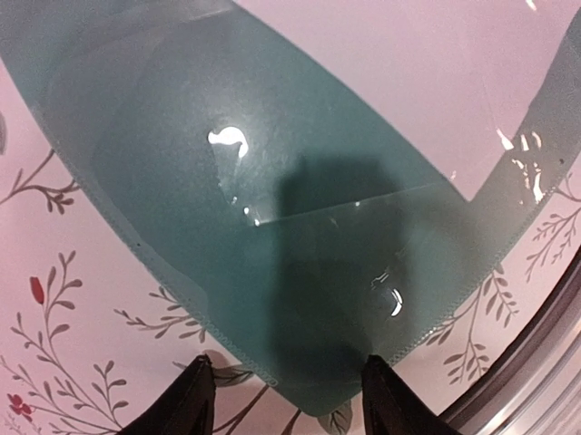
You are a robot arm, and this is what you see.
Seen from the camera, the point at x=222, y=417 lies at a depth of 10 cm.
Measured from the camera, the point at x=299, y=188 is 9 cm away.
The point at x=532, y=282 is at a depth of 10 cm.
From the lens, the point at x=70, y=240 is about 9 cm away.
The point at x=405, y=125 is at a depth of 9 cm.
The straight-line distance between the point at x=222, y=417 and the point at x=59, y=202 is 10 cm.
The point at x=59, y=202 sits 9 cm from the camera.
